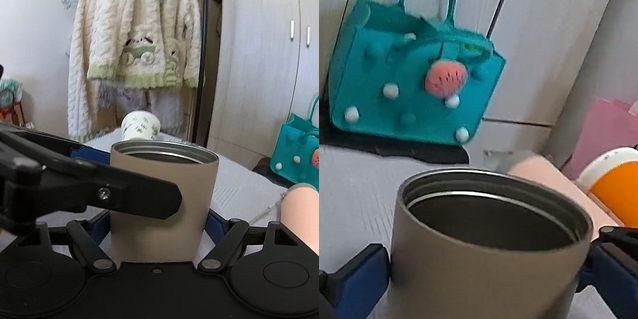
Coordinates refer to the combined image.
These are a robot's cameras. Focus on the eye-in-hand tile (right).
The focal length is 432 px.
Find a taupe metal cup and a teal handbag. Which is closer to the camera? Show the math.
Taupe metal cup: at (488, 273), depth ~ 12.8 cm
Teal handbag: at (414, 83), depth ~ 72.9 cm
Compare the depths: 12.8 < 72.9
Closer to the camera: taupe metal cup
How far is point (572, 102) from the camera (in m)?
1.271
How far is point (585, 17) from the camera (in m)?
1.131
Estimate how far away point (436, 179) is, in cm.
16.9
